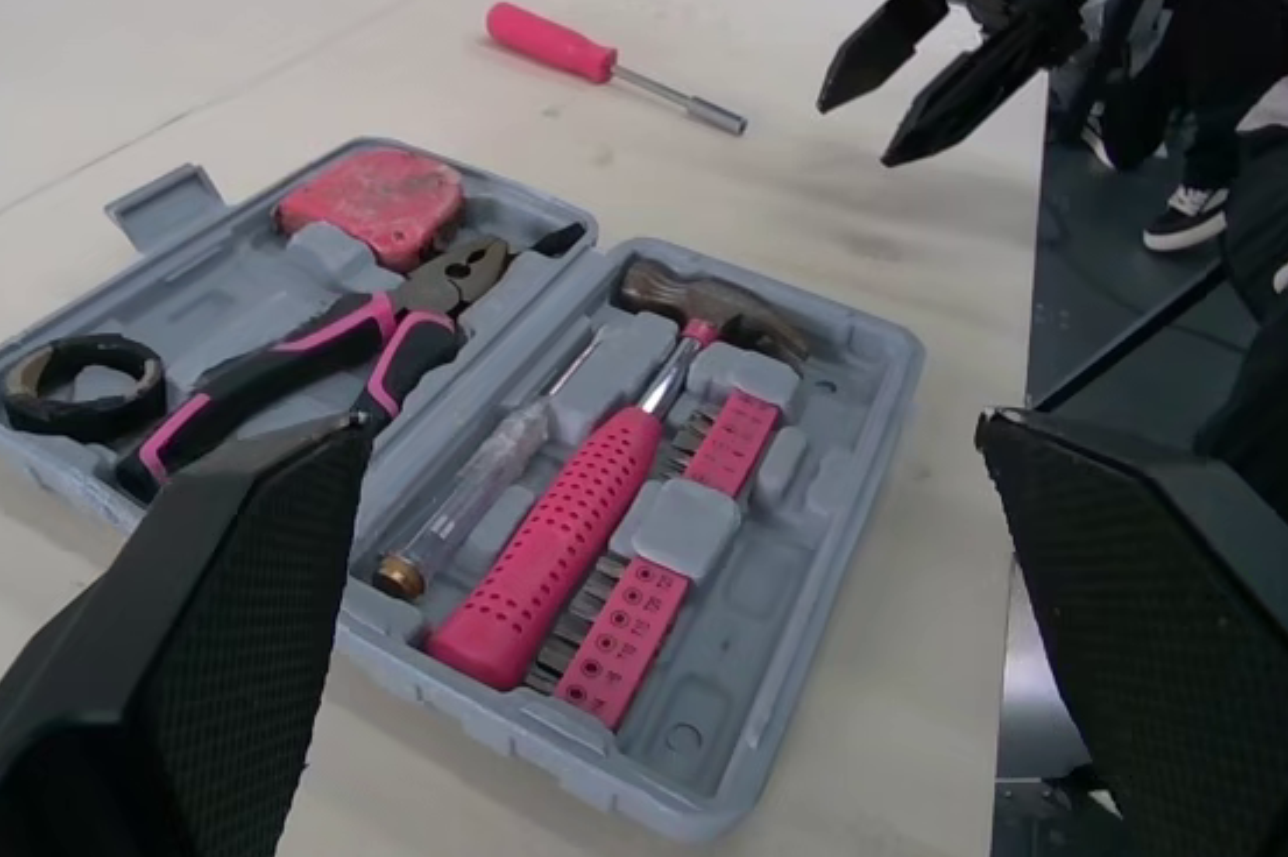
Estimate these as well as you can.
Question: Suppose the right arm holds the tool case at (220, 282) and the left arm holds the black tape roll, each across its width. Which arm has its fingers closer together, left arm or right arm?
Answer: Left arm.

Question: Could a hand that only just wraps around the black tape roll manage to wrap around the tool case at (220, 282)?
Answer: No.

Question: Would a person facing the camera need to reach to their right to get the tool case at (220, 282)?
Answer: Yes.

